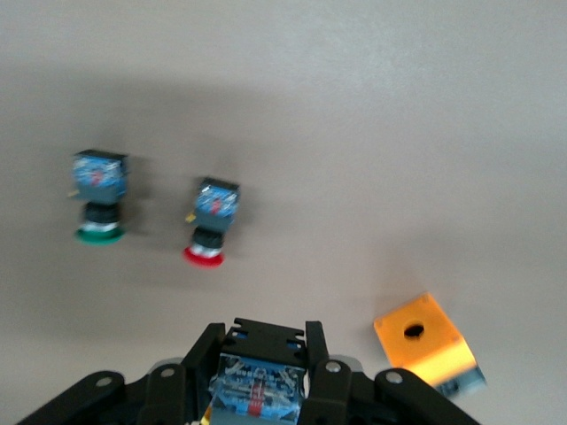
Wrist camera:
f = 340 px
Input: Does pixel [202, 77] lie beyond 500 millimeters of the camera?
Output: Nope.
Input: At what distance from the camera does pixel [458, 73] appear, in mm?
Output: 292 millimeters.
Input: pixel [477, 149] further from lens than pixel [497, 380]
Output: Nope.
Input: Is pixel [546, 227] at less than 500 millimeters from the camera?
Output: Yep.
